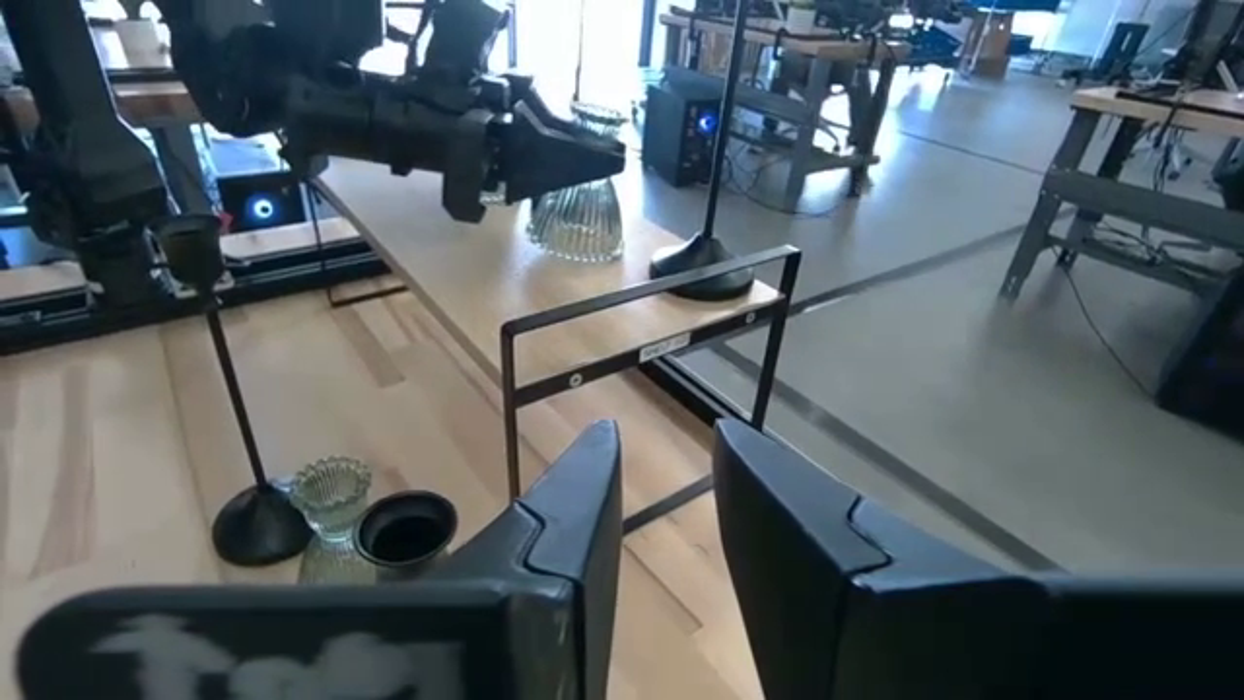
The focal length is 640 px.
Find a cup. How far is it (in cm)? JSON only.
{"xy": [409, 524], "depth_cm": 21.3}
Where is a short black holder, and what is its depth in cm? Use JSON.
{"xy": [261, 533], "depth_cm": 38.6}
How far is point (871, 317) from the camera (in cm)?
250.1
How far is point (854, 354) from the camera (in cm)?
226.5
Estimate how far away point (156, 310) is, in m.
0.590
